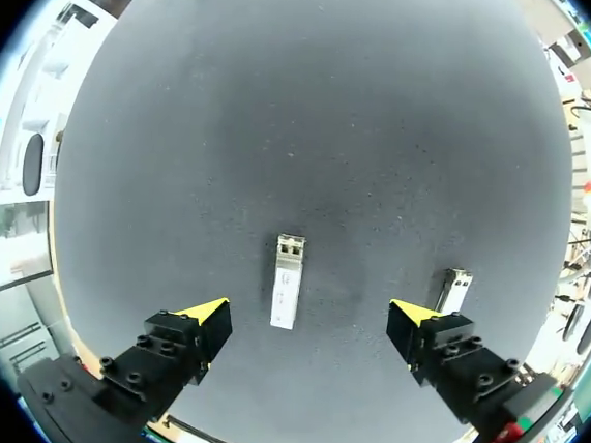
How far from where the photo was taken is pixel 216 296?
5.20 inches

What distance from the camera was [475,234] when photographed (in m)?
0.104

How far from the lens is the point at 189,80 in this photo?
12.7cm

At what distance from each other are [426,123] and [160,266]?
206 mm

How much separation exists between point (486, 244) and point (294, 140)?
14.3 cm

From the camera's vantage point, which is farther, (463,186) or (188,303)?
(188,303)

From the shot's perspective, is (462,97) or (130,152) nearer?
(462,97)

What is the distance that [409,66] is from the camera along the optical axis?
103 millimetres

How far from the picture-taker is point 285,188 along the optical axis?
121 millimetres

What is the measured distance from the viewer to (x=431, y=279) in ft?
0.364

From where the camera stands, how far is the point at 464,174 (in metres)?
0.103

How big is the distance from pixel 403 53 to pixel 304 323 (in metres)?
0.193

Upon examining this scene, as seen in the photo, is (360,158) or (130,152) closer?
(360,158)

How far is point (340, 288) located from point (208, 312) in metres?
0.073

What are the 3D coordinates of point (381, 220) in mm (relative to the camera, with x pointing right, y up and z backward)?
(47, 0, -114)

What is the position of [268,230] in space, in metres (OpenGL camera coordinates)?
(-0.015, -0.005, -0.124)

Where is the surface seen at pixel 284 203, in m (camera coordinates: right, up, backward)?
(-0.006, 0.010, -0.122)

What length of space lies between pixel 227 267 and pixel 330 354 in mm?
88

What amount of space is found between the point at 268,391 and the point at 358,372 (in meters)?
0.073

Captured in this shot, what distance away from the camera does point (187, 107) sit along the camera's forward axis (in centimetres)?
12.8

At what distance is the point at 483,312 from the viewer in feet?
0.342
